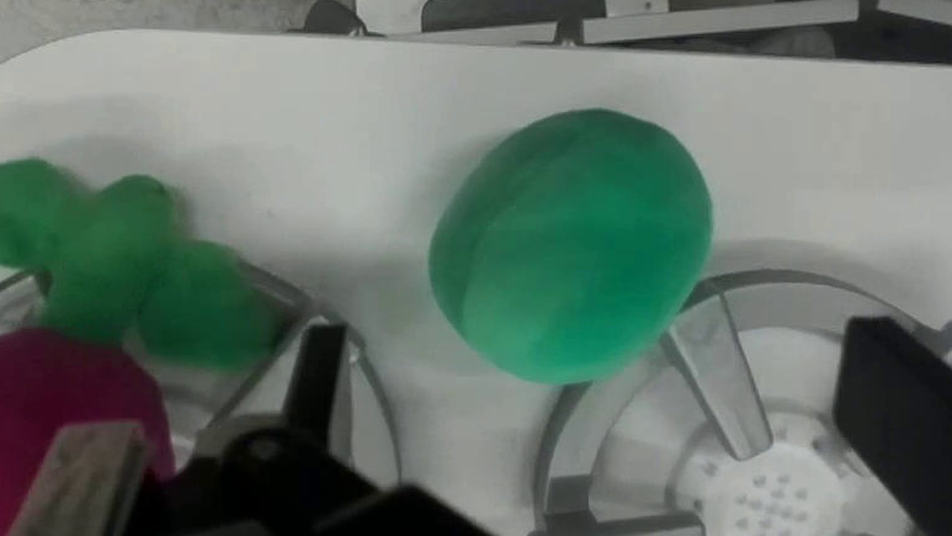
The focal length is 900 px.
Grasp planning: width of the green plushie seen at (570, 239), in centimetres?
Approx. 6.1 cm.
